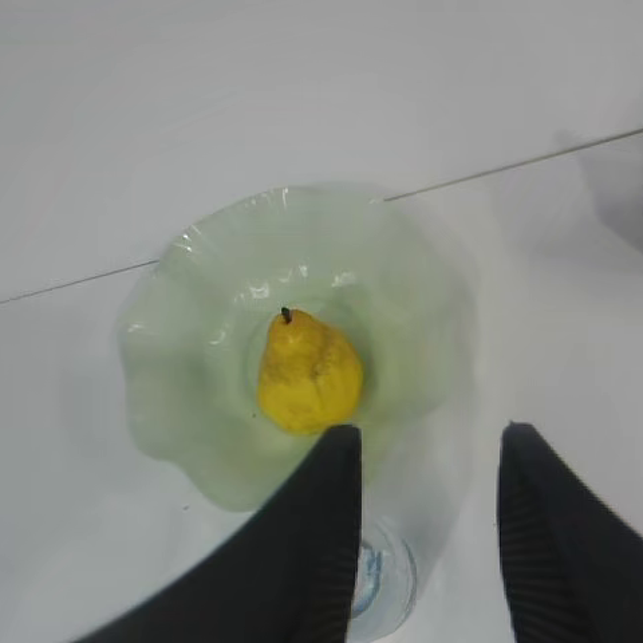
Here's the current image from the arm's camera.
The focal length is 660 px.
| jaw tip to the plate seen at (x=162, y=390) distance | 345 mm |
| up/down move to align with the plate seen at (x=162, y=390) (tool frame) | 133 mm down |
